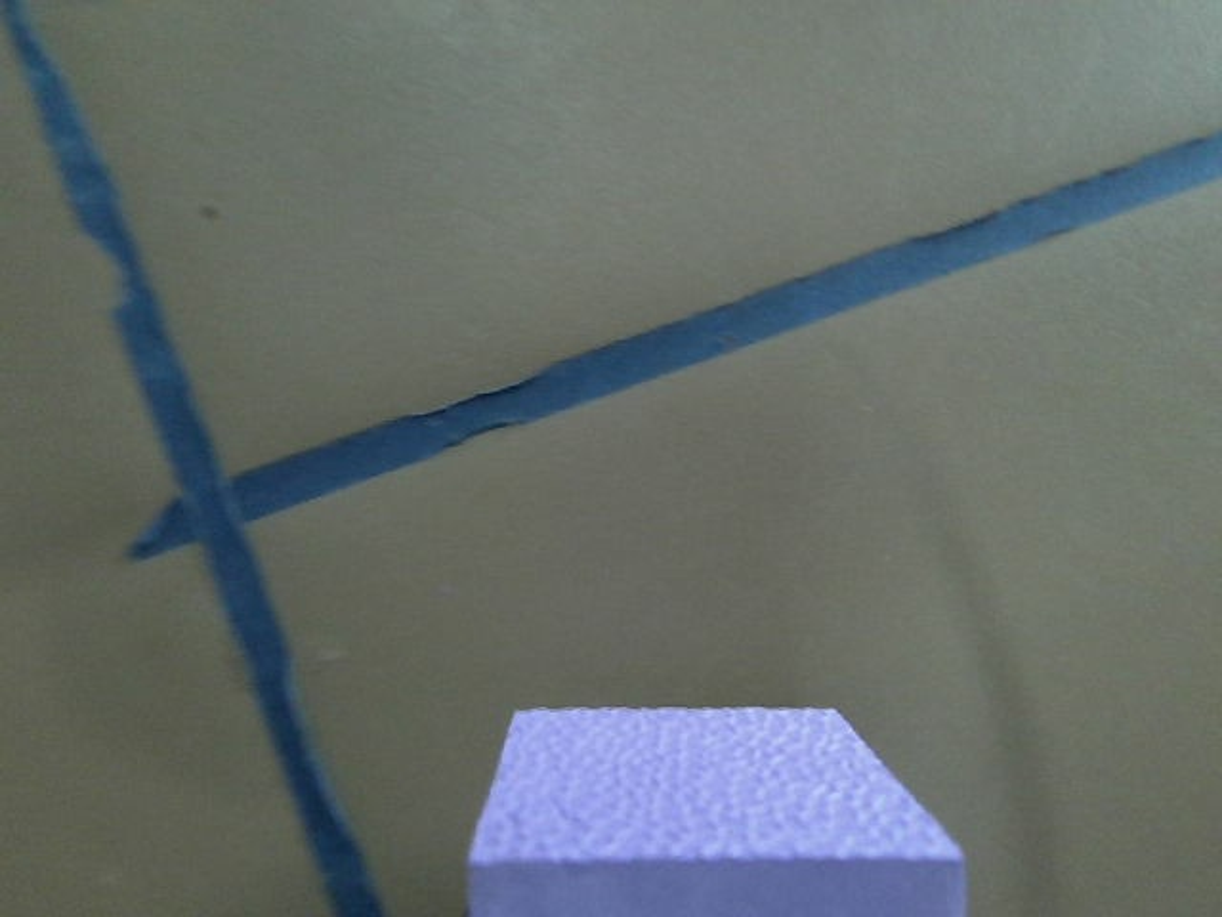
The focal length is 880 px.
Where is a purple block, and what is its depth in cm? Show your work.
Location: (621, 812)
Edge pixels: (484, 812), (927, 812)
Size in the image = 927 − 484 = 443 px
True size ≈ 4.9 cm
Depth = focal length × true size ÷ size in the image = 880 × 4.9 ÷ 443 = 9.7 cm
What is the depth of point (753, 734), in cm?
11.8
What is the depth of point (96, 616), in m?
0.17
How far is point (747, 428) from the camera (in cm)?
18.1
